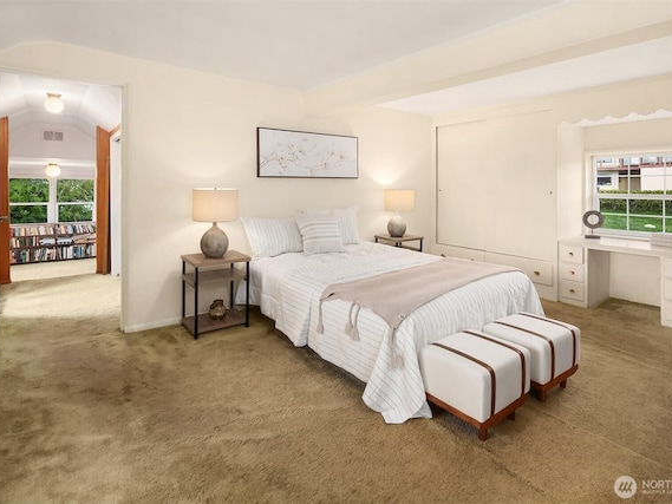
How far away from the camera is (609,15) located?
2.14 metres

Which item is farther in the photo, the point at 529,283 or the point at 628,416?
the point at 529,283

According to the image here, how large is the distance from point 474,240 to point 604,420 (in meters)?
3.41

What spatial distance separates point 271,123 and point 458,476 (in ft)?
12.0

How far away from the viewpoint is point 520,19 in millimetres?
2518

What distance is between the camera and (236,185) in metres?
4.15

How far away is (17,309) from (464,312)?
4.49m

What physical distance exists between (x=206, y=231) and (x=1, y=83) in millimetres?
2702

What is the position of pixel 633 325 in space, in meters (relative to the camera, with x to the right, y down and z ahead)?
(2.77, 0.68, 3.73)

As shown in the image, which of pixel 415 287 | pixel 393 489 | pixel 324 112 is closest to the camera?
pixel 393 489

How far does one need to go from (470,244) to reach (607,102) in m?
2.21

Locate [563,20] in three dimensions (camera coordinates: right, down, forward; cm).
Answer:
(132, -134, 233)

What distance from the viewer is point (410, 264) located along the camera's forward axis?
3588mm

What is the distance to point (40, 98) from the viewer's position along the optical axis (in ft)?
17.8

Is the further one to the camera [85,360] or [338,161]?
[338,161]

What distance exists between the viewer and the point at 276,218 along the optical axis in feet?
14.3

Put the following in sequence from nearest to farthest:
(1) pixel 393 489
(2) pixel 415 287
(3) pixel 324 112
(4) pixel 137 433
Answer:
(1) pixel 393 489
(4) pixel 137 433
(2) pixel 415 287
(3) pixel 324 112

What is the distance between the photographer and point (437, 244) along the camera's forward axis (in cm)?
589

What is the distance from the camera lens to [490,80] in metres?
3.93

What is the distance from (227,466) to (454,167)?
475 cm

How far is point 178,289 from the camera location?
154 inches

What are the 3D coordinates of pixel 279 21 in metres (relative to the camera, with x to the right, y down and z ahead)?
(-0.37, -1.50, 2.65)

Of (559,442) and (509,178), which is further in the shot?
(509,178)
